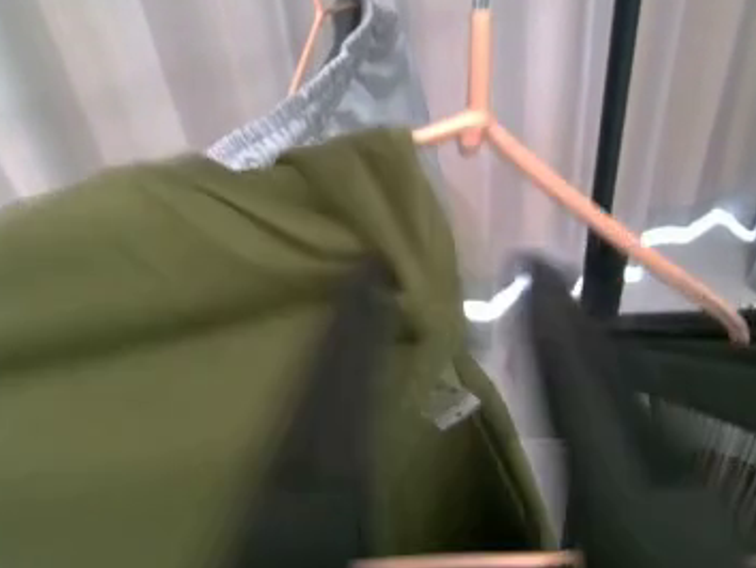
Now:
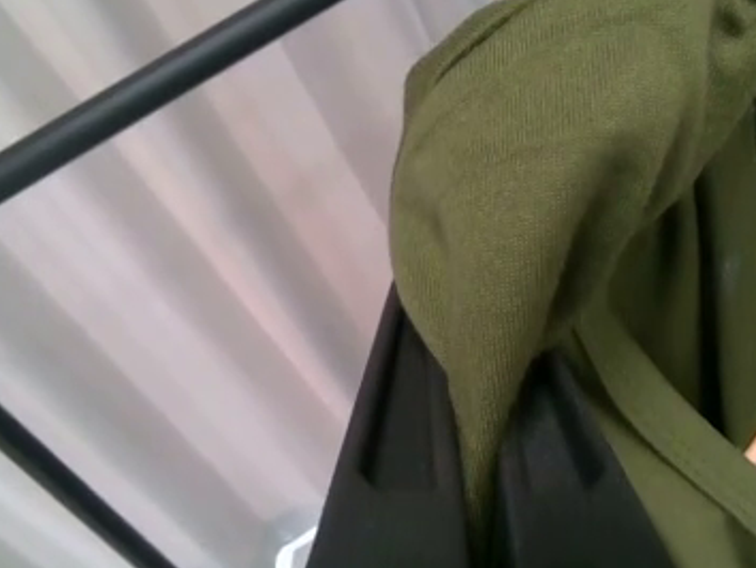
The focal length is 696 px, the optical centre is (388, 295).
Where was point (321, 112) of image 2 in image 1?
[153, 28]
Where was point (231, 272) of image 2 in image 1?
[12, 169]
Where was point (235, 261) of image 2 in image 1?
[20, 158]
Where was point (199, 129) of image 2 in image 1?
[7, 4]
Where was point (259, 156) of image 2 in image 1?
[72, 55]
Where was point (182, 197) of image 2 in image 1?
out of view
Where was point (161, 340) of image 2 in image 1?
out of view
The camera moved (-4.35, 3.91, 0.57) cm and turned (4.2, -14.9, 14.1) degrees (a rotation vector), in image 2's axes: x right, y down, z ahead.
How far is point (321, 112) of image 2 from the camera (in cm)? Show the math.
In image 1: (153, 28)
Lens distortion: small
Without the rotation = (153, 28) rotated by (-4.2, 14.9, -14.1) degrees = (297, 137)
Disparity in y = 137 − 112 = 25 px
Pixels from centre = 137 − 295 = -158 px
Depth = (focal length × move down − pixels from centre × move ahead) / disparity = (696 × 3.91 − (-158) × 0.57) / 25 = (2721.36 − (-90.06)) / 25 = 2811.42 / 25 = 112.5 cm
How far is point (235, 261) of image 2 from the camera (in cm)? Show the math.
In image 1: (20, 158)
Lens distortion: small
Without the rotation = (20, 158) rotated by (-4.2, 14.9, -14.1) degrees = (215, 284)
Disparity in y = 284 − 261 = 23 px
Pixels from centre = 284 − 295 = -11 px
Depth = (focal length × move down − pixels from centre × move ahead) / disparity = (696 × 3.91 − (-11) × 0.57) / 23 = (2721.36 − (-6.27)) / 23 = 2727.63 / 23 = 118.6 cm
